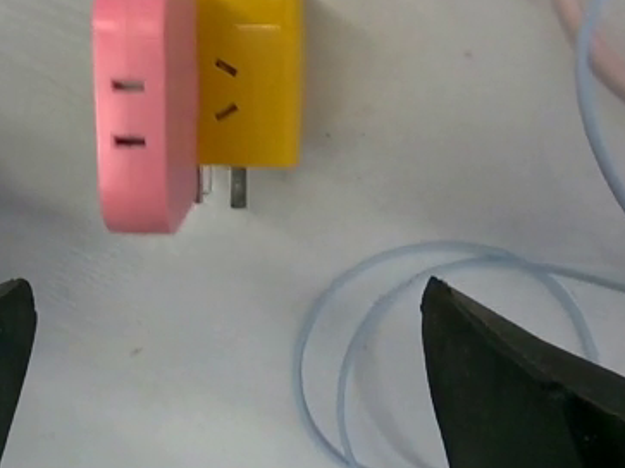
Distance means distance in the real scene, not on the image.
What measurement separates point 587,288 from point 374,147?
10.3 centimetres

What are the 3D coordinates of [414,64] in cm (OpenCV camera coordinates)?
(3.8, -6.4, 25.9)

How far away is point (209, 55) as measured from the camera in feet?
0.664

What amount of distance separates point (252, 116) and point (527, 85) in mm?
114

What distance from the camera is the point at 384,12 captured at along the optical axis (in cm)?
25.4

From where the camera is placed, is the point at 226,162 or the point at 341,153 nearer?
the point at 226,162

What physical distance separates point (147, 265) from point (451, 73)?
146 millimetres

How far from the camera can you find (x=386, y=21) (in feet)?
0.837

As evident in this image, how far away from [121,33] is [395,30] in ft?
0.452

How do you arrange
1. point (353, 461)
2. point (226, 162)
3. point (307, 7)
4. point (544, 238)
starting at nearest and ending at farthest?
1. point (226, 162)
2. point (307, 7)
3. point (544, 238)
4. point (353, 461)

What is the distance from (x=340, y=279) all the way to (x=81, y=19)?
14.8cm

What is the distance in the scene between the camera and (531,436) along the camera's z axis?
95 mm

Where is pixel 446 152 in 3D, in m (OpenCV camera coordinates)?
(0.052, -0.032, 0.268)

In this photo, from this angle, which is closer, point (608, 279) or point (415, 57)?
point (415, 57)

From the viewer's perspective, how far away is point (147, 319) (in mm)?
292

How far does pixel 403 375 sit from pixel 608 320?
85 millimetres

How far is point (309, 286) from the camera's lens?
11.24 inches

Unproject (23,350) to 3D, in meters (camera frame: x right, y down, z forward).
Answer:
(-0.062, 0.025, 0.140)

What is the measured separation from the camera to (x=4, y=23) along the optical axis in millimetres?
259

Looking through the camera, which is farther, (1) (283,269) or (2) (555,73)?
(1) (283,269)

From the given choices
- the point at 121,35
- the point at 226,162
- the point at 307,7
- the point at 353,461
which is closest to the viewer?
the point at 121,35

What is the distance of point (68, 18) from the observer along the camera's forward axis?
0.845 ft

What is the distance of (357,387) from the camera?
29.8 cm
